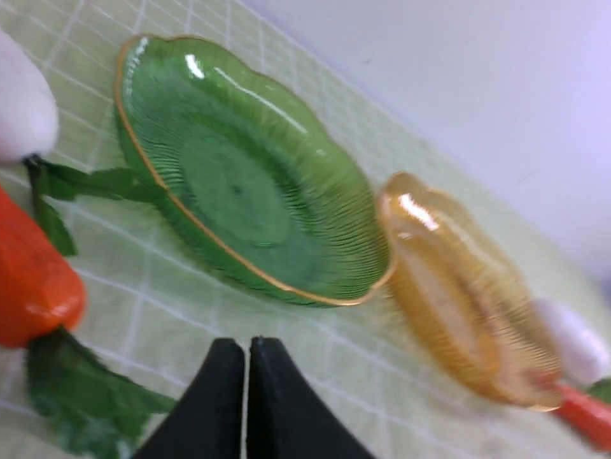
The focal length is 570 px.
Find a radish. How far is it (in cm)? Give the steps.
Location: (583, 349)
Endpoints: (560, 302), (596, 381)
Apparent size = sqrt((596 - 560)^2 + (381 - 302)^2) = 87 px
Actual size: about 9.7 cm
Depth = focal length * actual size / apparent size = 570 * 9.7 / 87 = 63.6 cm
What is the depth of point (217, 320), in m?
0.33
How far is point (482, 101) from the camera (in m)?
0.82
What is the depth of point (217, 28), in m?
0.61
